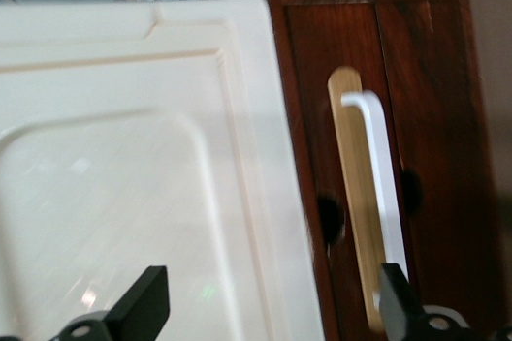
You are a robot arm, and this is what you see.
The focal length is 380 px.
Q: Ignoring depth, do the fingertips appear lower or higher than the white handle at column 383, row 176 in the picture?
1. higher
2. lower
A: 2
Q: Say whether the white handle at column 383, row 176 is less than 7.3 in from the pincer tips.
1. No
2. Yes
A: 2
